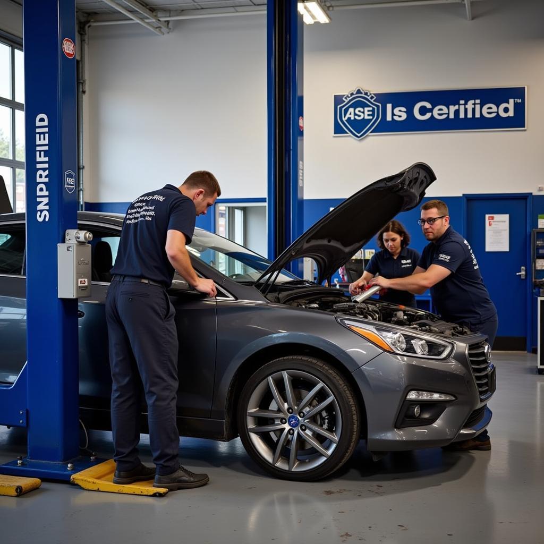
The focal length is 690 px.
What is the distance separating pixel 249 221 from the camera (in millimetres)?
15148

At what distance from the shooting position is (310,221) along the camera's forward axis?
11.1 meters

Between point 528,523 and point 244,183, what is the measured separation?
9068 millimetres

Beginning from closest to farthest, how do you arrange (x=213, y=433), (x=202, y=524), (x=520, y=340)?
(x=202, y=524), (x=213, y=433), (x=520, y=340)

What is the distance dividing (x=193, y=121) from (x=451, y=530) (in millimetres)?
9845

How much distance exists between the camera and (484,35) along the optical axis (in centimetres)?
1052

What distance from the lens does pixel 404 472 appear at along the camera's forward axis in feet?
12.6

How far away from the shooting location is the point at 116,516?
3.12 meters

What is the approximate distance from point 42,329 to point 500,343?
8136mm

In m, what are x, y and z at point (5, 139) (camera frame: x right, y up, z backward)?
(-4.22, 2.10, -10.94)

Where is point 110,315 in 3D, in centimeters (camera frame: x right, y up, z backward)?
(-82, -22, -352)

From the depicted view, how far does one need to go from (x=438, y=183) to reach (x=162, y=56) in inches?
206

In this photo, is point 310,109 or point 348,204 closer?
point 348,204

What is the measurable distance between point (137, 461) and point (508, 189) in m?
8.32

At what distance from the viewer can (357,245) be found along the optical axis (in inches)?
183

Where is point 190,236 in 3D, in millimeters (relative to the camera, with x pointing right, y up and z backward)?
(-409, 180, -3463)

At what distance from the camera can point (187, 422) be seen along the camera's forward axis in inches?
147

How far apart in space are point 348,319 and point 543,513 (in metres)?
1.28

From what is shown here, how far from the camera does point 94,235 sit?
13.5ft

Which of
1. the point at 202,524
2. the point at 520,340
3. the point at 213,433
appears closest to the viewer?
the point at 202,524

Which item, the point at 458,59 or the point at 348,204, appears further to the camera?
the point at 458,59

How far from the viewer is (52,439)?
12.2 feet

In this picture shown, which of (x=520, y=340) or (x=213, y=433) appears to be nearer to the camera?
(x=213, y=433)
